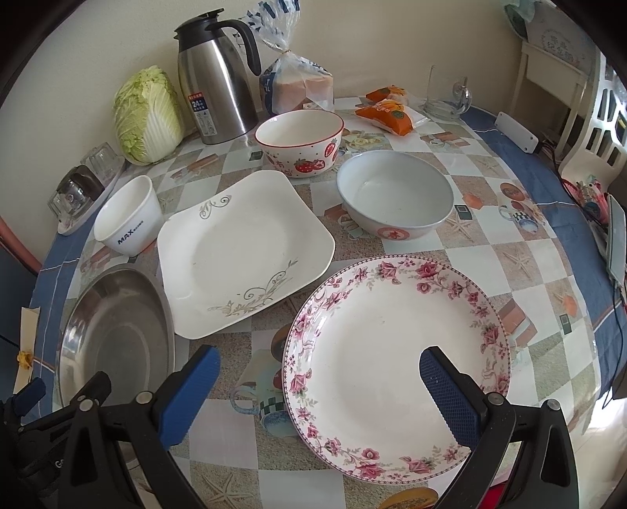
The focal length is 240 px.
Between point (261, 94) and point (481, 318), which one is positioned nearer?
point (481, 318)

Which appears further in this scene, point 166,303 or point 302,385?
point 166,303

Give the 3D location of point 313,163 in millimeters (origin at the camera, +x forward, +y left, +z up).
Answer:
(264, 5, 134)

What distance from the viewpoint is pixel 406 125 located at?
0.317 metres

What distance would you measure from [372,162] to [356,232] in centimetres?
7.9

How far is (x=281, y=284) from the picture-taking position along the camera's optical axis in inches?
7.99

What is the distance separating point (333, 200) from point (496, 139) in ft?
1.348

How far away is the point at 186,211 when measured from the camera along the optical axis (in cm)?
25.1

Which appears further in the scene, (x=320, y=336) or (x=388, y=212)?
(x=388, y=212)

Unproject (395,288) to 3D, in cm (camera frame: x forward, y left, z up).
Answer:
(20.0, -6.7, -1.0)

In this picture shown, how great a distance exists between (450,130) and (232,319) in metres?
0.484

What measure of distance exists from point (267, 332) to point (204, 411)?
0.093m

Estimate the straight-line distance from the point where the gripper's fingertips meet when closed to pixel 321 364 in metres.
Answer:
0.056

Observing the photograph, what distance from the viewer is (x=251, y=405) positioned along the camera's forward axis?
169mm

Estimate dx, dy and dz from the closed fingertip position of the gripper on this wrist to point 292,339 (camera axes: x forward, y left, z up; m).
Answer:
(0.039, 0.019, -0.009)

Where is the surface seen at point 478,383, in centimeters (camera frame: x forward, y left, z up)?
(15.0, -13.1, -8.8)

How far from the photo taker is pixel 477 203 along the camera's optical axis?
0.830 ft

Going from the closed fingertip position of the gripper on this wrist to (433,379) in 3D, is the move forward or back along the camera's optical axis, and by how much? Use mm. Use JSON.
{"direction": "back", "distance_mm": 40}

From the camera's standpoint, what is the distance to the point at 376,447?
14.0 centimetres

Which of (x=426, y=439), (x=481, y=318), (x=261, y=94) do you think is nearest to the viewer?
(x=426, y=439)

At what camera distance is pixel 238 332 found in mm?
203

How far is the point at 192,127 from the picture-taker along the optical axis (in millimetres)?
436

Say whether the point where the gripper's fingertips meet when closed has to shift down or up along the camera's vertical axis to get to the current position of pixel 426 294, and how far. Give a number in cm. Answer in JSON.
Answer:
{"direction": "up", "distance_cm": 2.1}

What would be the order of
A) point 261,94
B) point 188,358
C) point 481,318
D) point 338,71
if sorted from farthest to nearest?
point 338,71 → point 261,94 → point 188,358 → point 481,318

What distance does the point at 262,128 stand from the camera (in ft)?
0.896

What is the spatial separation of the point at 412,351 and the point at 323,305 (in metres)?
0.082

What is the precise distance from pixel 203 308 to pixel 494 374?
0.851 ft
